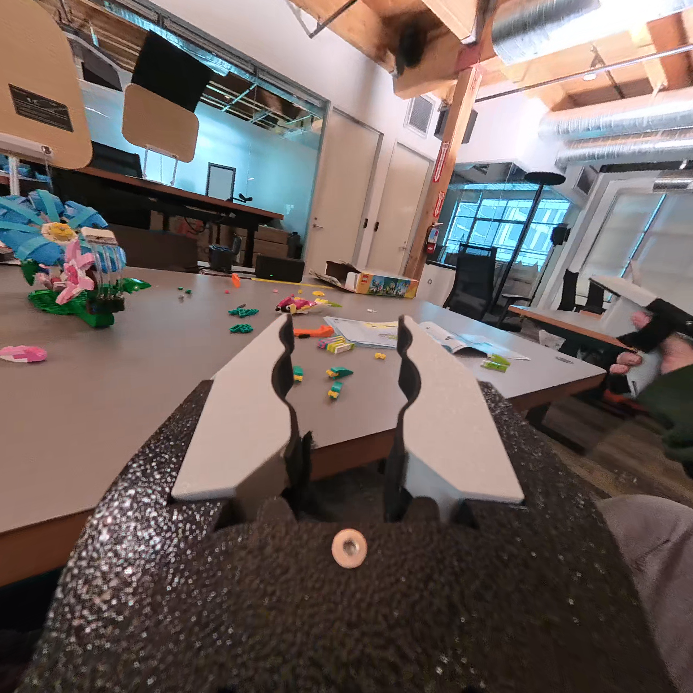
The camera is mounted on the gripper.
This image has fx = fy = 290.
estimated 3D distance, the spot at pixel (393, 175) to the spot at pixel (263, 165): 7.1 feet
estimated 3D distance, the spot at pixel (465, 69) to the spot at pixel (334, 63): 5.2 feet
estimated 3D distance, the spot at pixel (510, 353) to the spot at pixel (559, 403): 7.2 feet
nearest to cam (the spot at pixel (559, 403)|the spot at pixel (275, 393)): the spot at pixel (275, 393)
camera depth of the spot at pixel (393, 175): 15.6 feet
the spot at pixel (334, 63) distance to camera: 12.0 feet
